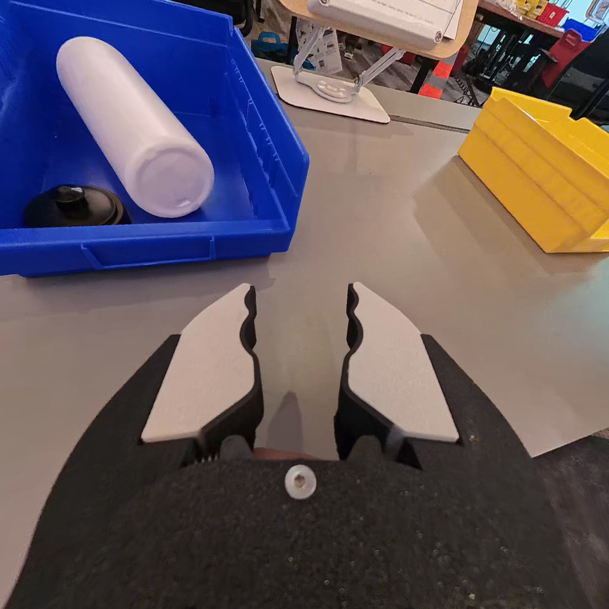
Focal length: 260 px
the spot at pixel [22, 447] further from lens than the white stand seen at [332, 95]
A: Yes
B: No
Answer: B
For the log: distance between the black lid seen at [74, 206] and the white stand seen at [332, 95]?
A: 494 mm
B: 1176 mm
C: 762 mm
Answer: A
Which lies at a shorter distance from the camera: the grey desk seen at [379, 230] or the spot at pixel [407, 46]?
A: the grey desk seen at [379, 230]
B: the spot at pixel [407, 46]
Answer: A
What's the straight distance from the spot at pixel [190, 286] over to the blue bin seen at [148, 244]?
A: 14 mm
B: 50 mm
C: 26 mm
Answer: B
